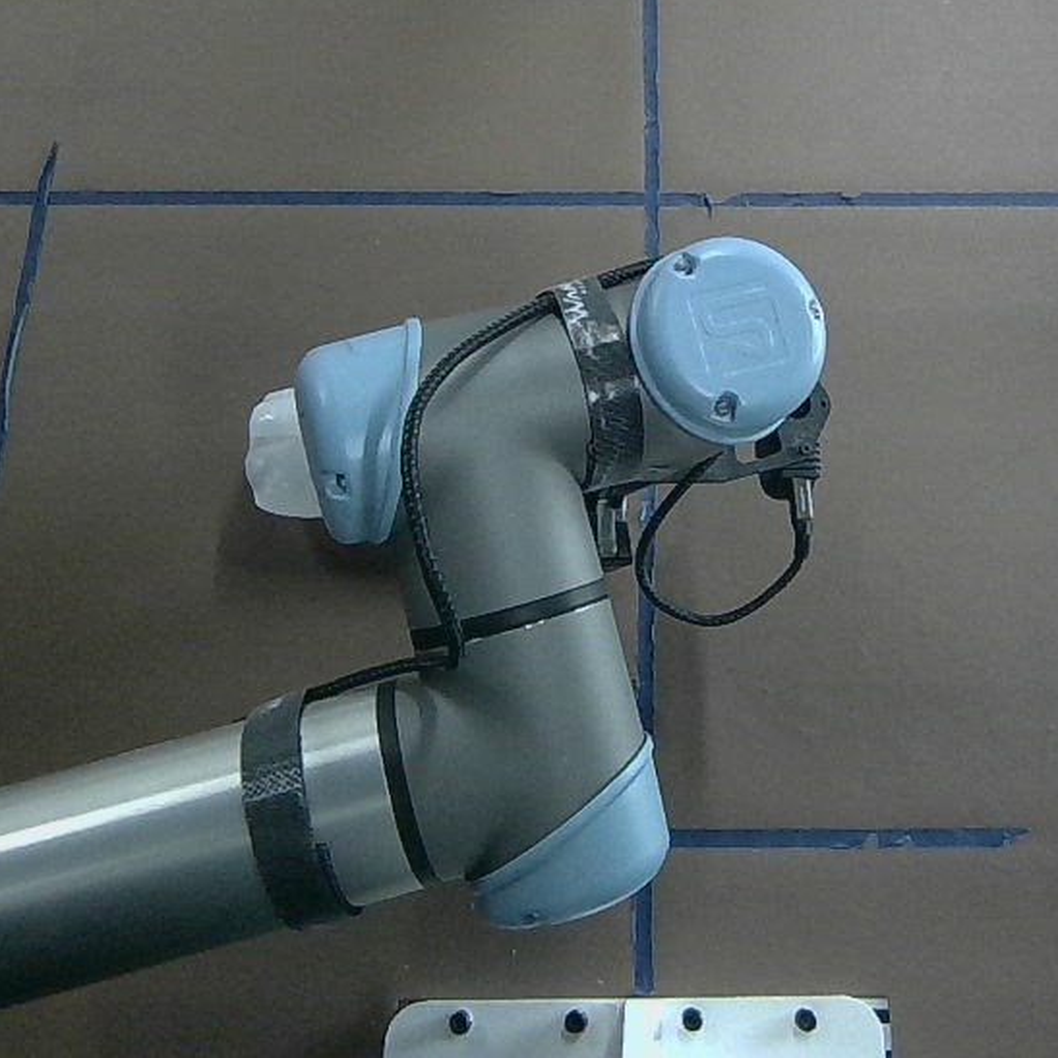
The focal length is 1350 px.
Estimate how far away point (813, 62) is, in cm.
93.6
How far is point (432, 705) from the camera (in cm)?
47.9
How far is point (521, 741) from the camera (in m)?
0.469
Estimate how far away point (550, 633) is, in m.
0.479
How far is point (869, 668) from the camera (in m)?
0.790
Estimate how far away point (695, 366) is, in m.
0.490
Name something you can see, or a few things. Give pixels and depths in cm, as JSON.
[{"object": "clear tennis ball can", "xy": [275, 463], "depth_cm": 76.6}]
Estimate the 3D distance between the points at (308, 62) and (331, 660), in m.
0.410
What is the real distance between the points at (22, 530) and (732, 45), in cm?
55.4
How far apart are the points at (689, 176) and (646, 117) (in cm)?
5.6
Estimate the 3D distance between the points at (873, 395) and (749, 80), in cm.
24.2
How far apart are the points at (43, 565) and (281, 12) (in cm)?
40.4
